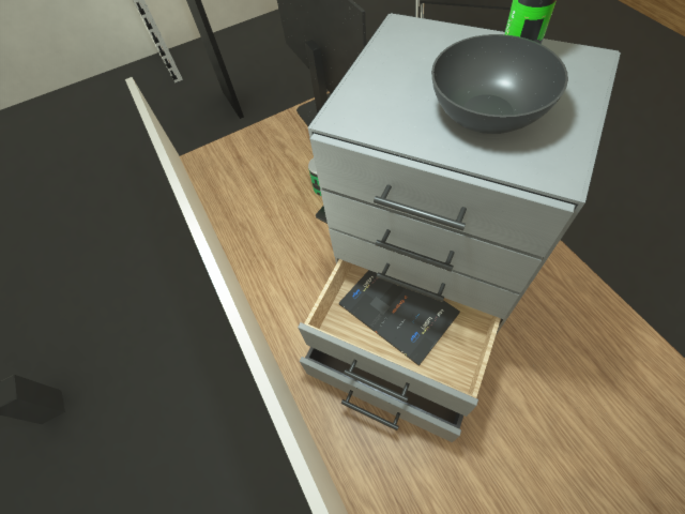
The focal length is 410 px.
Between the book near (399, 315) and the bowl near (498, 81), the object deeper in the scene is the book.
Between point (191, 414) and the monitor near (325, 43), the object deeper in the scene is point (191, 414).
Between point (483, 295) and point (0, 466), the object deeper in the scene is point (0, 466).
Between point (421, 357) and point (567, 241), the object deeper in the scene is point (567, 241).
Between point (430, 328) and point (597, 168), the object deeper in the scene is point (597, 168).
The 3D distance between point (597, 168) and point (421, 357) comes to 186.1 cm.
